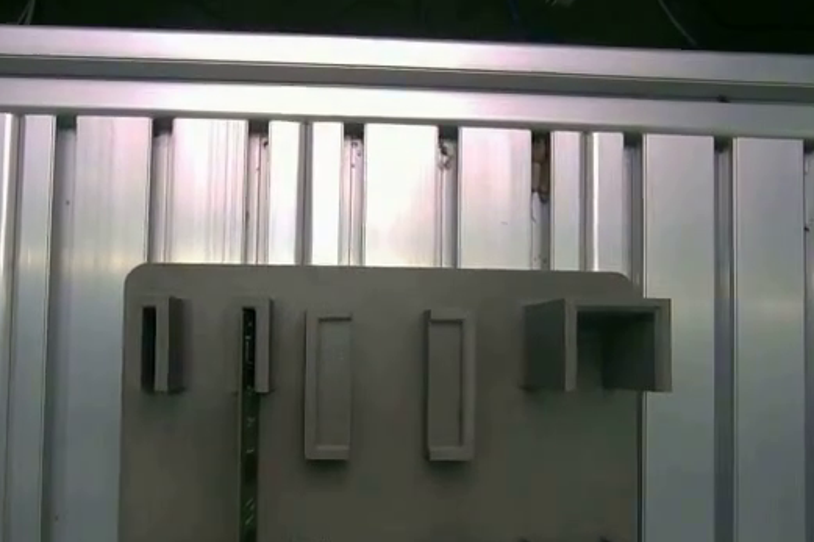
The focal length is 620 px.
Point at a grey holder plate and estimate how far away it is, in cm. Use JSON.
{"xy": [405, 441], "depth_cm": 24.5}
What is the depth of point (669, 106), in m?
0.263
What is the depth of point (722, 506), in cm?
25.8
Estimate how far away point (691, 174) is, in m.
0.263
